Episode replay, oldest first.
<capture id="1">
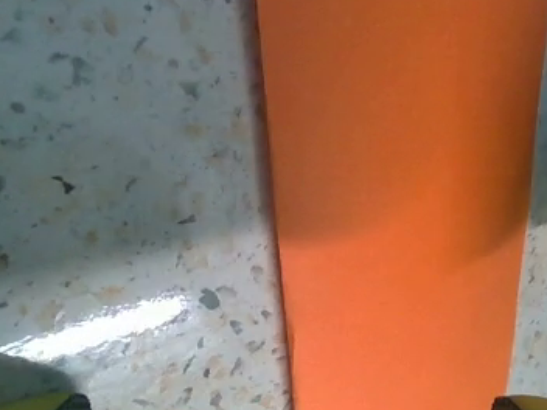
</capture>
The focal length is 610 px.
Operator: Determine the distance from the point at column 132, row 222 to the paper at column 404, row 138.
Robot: ~0.063 meters
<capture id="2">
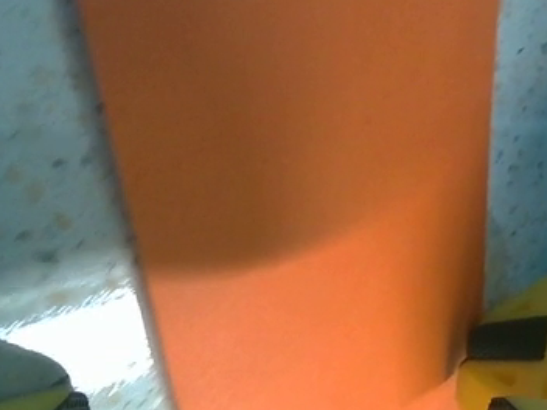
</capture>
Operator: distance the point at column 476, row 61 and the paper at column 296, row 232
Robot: ~0.059 meters
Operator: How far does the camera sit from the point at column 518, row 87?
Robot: ~0.149 meters
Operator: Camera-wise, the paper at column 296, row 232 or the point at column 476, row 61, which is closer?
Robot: the paper at column 296, row 232
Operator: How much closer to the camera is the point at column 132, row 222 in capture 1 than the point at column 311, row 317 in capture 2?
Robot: 0.034 meters
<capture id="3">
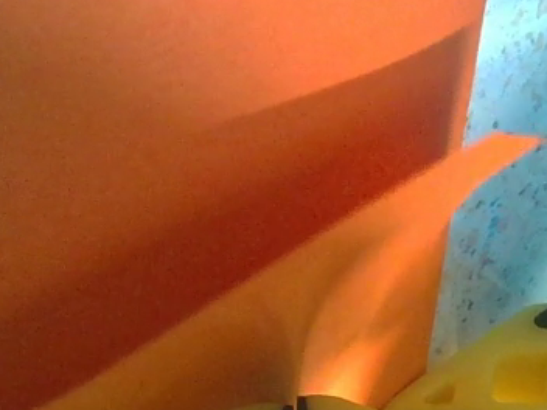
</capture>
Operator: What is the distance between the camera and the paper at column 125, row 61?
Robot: ~0.053 meters
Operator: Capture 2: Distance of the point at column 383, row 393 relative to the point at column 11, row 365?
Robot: ~0.093 meters
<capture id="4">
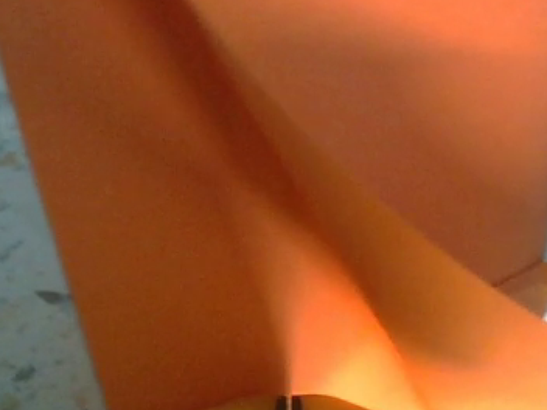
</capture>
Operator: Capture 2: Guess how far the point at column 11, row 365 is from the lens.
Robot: ~0.086 meters
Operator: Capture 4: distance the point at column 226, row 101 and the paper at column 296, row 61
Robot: ~0.011 meters
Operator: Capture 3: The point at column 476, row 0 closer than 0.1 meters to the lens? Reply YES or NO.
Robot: YES
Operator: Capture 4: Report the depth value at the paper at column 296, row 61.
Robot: ~0.071 meters
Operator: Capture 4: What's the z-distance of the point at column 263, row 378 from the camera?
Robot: ~0.087 meters
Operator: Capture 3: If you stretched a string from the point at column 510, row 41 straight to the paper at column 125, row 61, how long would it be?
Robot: ~0.061 meters
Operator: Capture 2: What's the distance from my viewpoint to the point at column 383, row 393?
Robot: ~0.149 meters
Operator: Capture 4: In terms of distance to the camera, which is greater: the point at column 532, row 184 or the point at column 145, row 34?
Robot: the point at column 532, row 184
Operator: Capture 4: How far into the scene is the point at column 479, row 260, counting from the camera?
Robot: ~0.116 meters
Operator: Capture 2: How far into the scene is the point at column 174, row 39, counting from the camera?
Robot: ~0.087 meters
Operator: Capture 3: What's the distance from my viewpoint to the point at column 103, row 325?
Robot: ~0.063 meters
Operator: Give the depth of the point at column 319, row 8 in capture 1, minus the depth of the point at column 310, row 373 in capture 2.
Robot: -0.028 meters
